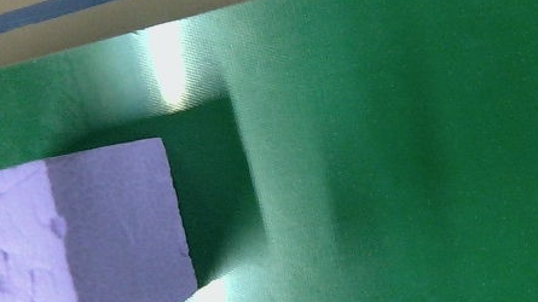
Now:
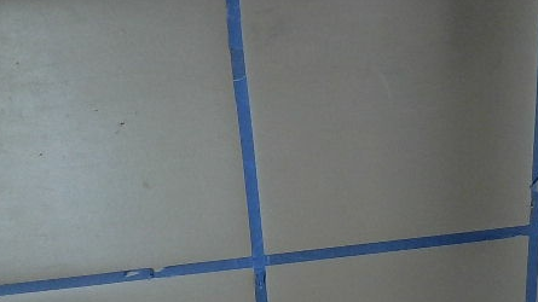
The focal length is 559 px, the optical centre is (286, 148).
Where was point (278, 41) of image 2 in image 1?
out of view
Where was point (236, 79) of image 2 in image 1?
out of view
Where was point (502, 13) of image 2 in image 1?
out of view
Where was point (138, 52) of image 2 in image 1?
out of view
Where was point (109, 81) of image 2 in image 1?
out of view
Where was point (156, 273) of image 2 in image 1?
out of view
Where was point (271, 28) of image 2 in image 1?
out of view
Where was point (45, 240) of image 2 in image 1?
out of view
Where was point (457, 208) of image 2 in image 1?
out of view
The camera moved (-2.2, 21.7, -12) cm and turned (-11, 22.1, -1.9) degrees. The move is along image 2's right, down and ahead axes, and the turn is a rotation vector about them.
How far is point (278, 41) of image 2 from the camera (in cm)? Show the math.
Match in image 1: out of view, so can't triangulate
Depth ≈ 42.5 cm
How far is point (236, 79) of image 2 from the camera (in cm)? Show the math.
Match in image 1: out of view, so can't triangulate
Depth ≈ 43.1 cm
